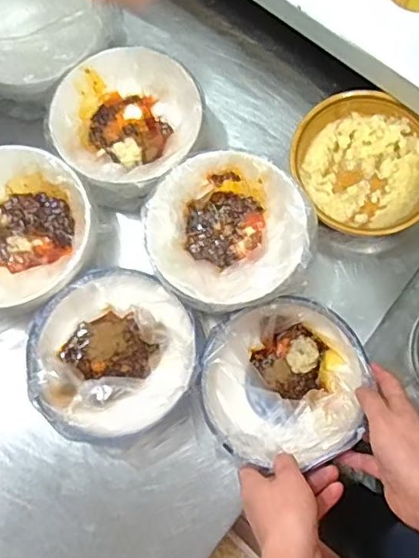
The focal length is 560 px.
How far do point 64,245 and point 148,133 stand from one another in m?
0.17

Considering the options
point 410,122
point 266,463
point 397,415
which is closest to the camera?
point 397,415

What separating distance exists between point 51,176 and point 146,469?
338mm

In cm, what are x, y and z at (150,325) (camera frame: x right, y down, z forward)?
(-6.0, 4.8, 59.2)

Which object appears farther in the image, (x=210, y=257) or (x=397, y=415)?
(x=210, y=257)

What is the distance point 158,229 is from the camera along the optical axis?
0.61m

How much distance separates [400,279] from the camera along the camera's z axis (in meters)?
0.67

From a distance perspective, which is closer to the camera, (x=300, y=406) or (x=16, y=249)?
(x=300, y=406)

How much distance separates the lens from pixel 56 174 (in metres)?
0.63

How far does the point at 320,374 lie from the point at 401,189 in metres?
0.24

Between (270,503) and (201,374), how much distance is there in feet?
0.49

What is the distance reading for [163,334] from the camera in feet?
2.01

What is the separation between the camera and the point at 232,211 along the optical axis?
65.3 centimetres

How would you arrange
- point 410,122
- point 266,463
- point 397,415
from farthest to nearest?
point 410,122 → point 266,463 → point 397,415

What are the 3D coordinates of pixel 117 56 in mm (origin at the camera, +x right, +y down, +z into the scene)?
(-108, -264, 662)

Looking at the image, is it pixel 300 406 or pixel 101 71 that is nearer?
pixel 300 406

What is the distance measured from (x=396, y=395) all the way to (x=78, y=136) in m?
0.46

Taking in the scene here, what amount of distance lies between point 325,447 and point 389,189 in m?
0.31

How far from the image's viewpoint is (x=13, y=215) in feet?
2.22

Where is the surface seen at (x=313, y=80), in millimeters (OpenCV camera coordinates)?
(139, -266, 726)

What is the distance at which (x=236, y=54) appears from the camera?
28.96 inches

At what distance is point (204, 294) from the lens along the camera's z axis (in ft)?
1.89

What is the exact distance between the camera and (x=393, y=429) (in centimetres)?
49.7
